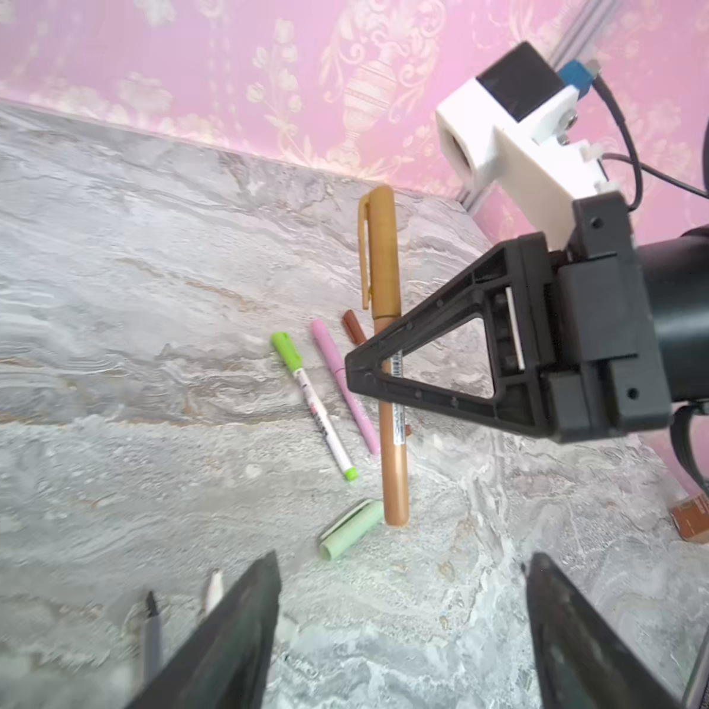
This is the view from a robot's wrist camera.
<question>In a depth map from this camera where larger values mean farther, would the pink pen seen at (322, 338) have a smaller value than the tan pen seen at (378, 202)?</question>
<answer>no</answer>
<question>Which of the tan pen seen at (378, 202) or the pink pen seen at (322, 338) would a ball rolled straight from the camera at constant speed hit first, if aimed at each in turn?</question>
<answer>the tan pen</answer>
